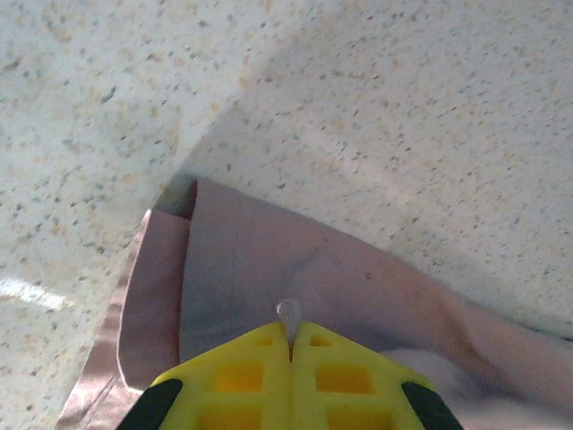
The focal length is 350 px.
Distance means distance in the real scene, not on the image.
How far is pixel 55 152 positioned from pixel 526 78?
0.885 feet

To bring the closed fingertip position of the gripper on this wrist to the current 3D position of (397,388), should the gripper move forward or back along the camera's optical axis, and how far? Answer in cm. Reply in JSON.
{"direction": "back", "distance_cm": 3.3}

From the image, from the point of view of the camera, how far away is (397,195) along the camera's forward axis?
0.675 ft

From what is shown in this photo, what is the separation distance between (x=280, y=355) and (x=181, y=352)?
0.108 metres

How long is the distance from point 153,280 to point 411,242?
5.95 inches

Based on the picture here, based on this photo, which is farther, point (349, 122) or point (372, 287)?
point (372, 287)

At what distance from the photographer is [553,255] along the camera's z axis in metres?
0.275

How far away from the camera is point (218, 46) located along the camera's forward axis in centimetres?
15.2

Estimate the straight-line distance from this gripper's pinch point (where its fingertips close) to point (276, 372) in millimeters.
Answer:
28

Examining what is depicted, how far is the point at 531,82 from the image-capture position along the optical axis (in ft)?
0.738

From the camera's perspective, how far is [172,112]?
0.496 ft

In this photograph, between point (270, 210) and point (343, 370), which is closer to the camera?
point (343, 370)

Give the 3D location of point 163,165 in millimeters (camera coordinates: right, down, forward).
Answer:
(-55, -22, 155)

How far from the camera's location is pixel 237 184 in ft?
0.554

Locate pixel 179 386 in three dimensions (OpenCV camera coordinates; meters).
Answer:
(-0.019, 0.030, 0.061)

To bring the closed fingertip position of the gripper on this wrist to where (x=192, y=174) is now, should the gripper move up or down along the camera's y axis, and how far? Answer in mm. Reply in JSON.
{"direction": "up", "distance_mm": 53}

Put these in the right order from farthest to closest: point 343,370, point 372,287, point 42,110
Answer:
1. point 372,287
2. point 42,110
3. point 343,370

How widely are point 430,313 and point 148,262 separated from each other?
0.175 metres

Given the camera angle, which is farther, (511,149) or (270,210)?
(511,149)

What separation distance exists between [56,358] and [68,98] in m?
0.115

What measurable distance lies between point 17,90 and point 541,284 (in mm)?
355

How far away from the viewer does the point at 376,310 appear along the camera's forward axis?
20.7cm

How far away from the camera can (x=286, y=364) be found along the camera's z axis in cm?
6.9

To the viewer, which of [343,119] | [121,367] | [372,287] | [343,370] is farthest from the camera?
[372,287]

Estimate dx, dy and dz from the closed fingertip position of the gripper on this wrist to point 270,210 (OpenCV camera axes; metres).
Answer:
(-0.009, -0.036, 0.083)

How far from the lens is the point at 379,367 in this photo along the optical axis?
0.067m

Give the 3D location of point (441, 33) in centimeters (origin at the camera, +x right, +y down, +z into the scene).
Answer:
(8.6, -10.1, 19.2)
